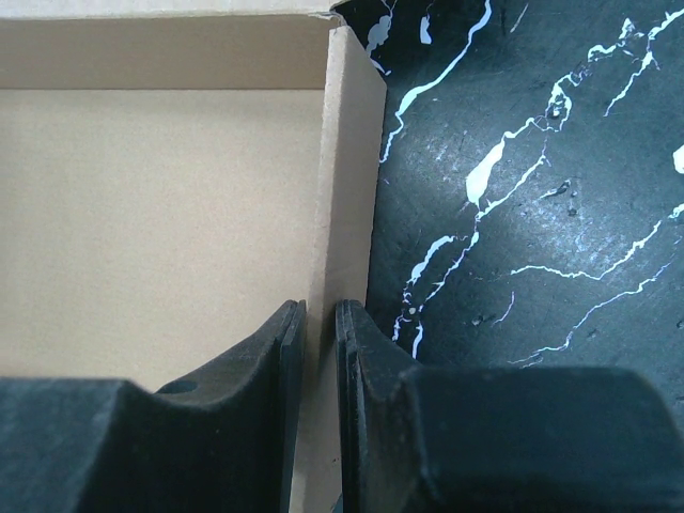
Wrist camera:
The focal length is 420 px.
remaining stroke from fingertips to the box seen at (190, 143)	95 millimetres
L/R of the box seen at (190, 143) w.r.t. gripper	left
